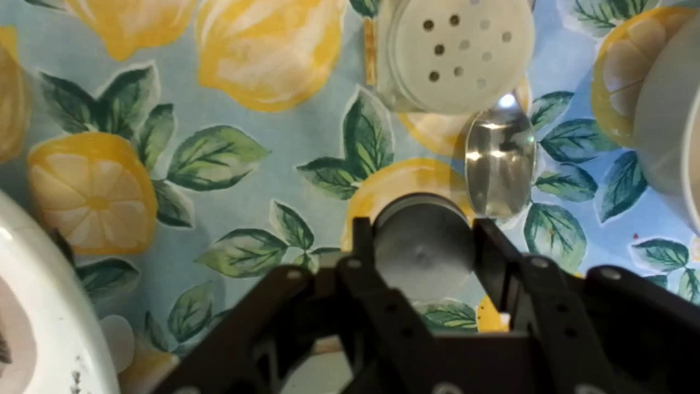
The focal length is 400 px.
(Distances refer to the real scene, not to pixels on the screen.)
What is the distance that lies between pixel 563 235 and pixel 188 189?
0.22 meters

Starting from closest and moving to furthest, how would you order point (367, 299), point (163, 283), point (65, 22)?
1. point (367, 299)
2. point (65, 22)
3. point (163, 283)

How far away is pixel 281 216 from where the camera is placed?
0.770 feet

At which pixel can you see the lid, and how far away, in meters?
(425, 245), 0.159 meters

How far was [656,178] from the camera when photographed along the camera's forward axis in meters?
0.19

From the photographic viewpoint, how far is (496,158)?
20.3cm

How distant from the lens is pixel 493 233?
0.490ft

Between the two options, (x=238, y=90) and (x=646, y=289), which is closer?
(x=646, y=289)

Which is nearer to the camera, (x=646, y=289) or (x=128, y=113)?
(x=646, y=289)

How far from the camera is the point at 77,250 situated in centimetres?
23.8

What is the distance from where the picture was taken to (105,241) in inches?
9.35

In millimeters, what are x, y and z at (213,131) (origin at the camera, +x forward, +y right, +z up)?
(219, -76, 36)

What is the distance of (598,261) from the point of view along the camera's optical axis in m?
0.24

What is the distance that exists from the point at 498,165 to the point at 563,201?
59mm

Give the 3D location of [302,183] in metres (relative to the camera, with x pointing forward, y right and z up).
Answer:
(0.228, -0.028, 0.008)

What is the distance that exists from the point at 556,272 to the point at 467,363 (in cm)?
5.2

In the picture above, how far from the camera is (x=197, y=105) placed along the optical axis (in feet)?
0.70
